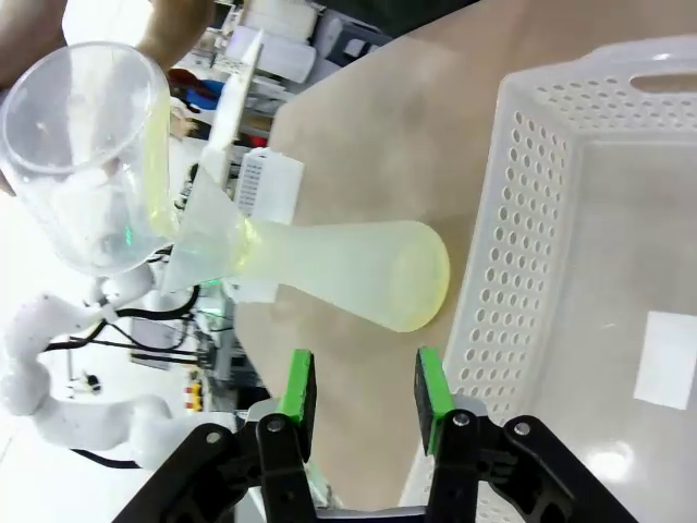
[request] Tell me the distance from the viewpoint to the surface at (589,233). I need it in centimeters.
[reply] 22.4cm.
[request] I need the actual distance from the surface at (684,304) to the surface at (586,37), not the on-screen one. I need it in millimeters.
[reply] 209mm.
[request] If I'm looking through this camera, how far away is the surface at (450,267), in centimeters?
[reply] 34.0cm.
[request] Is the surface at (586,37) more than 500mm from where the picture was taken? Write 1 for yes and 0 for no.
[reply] 0
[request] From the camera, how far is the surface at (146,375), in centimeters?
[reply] 319.6cm.
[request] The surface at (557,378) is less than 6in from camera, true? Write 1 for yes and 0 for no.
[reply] 0
